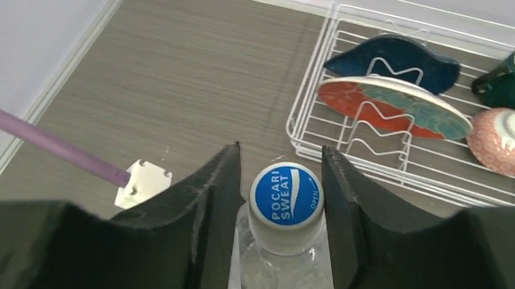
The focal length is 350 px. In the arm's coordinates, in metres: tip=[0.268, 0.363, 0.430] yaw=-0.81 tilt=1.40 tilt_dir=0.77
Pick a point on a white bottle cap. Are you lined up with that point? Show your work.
White bottle cap: pixel (286, 193)
Going straight down, the gripper lands at: (291, 266)
Offset right in the picture ≈ 0.003 m
Offset up in the picture ≈ -0.020 m (measured in the arm's xy plane; from this camera angle, the point appears above the landing spot)
Picture right, in the arm's axes = (cos(yaw), sin(yaw)) = (cos(-0.81), sin(-0.81)) = (0.689, -0.724)
Picture up, in the arm's axes = (-sin(yaw), cos(yaw)) = (0.724, 0.689)
Move = offset right × picture right + offset up × picture up = 0.003 × (0.689, -0.724) + (-0.020) × (0.724, 0.689) = (-0.012, -0.016) m
Goal = tip + move = (0.268, 0.363) + (-0.012, -0.016) = (0.256, 0.347) m
Length of the move = √((-0.012)² + (-0.016)²) = 0.02000 m
Lined up (within 0.02 m)? 0.02000 ≥ 0.02, so no
